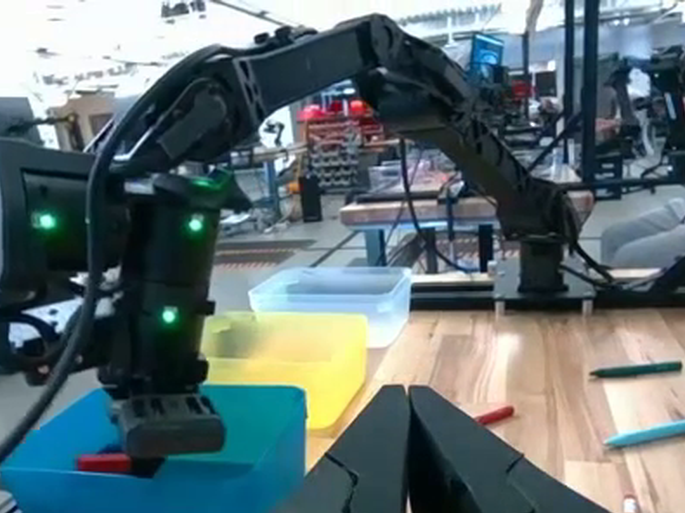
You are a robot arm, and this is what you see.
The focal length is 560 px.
jaws right of the teal-blue bin at pixel (214,487)? Reply YES or NO.
YES

Would 22 centimetres of travel straight ahead put the fingertips further forward than the teal-blue bin at pixel (214,487)? Reply YES or NO.
YES

